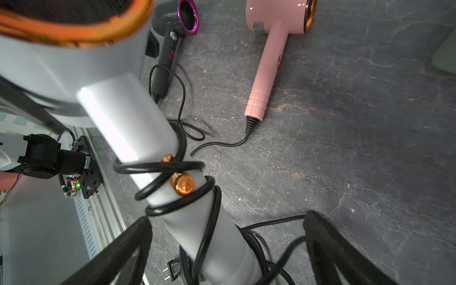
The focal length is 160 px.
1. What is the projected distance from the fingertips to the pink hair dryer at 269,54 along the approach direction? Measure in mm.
about 249 millimeters
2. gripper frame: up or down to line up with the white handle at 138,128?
up
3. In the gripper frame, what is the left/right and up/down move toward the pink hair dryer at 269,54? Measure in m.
0.076 meters right; 0.085 meters up
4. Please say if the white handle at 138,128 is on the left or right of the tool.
left
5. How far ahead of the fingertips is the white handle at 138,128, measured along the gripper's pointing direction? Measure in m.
about 0.015 meters
